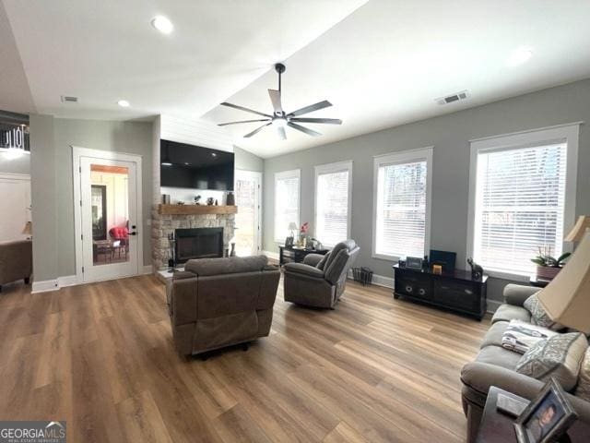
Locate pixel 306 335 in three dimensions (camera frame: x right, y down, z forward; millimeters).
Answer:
(133, 1318, 2984)

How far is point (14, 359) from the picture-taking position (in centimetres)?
241

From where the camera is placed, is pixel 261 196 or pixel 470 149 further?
pixel 261 196

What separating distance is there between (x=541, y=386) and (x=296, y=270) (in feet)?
8.99

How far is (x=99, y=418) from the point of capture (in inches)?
69.4

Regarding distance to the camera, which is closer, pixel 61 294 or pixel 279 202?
pixel 61 294

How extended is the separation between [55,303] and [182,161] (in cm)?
308

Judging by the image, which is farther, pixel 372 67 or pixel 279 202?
pixel 279 202

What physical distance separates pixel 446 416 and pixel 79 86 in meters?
5.36

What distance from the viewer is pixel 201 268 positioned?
7.56ft

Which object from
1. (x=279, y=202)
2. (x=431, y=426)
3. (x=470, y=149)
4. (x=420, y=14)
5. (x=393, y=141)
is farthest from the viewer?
(x=279, y=202)

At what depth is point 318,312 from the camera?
3670 mm

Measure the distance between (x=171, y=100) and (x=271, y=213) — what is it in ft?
12.6

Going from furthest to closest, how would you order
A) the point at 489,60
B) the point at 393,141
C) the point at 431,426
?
the point at 393,141, the point at 489,60, the point at 431,426

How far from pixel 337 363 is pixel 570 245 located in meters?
3.18

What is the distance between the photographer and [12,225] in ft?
20.6

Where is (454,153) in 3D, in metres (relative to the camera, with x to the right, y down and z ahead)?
(2.47, -1.05, 4.00)

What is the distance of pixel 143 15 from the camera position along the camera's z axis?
7.52 ft

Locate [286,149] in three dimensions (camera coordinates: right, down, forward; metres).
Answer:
(-0.22, -1.85, 6.60)

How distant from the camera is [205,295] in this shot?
7.62 feet

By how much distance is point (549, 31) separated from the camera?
2.43 meters

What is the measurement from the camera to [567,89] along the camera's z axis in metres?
3.10

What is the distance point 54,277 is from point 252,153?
16.4 feet
